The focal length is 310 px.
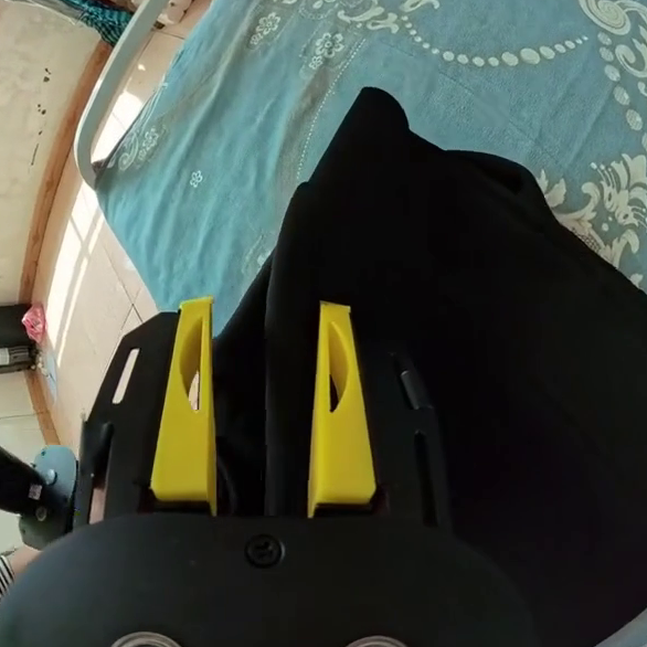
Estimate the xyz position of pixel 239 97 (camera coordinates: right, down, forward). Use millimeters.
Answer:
(-103, -306, 341)

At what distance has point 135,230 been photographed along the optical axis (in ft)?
1.486

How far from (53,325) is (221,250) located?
3.074m

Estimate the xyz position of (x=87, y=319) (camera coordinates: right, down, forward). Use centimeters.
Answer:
(-171.8, -1.4, 183.9)

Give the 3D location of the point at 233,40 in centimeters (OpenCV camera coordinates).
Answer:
(-11.5, -42.5, 33.1)

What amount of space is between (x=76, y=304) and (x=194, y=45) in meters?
2.341

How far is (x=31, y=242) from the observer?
7.158 feet

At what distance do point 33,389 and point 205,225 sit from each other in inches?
160.65

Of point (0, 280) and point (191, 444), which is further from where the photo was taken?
point (0, 280)

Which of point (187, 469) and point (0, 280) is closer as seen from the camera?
point (187, 469)

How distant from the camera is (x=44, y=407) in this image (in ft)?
8.535

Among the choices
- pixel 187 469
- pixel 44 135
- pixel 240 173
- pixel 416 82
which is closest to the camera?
pixel 187 469

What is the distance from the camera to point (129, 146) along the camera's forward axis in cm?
44.3

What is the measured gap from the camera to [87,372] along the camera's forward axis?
1942mm

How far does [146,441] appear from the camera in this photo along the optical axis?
63 mm

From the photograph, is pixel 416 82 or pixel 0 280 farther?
pixel 0 280

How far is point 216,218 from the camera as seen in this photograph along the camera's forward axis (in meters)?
0.375

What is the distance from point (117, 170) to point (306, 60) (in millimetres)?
413

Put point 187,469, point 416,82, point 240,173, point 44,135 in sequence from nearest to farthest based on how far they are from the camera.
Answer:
point 187,469, point 416,82, point 240,173, point 44,135

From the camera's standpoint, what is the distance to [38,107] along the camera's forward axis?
4.492ft

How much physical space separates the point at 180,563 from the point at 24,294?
166.54 inches

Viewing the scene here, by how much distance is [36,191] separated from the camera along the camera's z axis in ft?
6.188

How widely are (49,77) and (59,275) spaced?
5.682ft
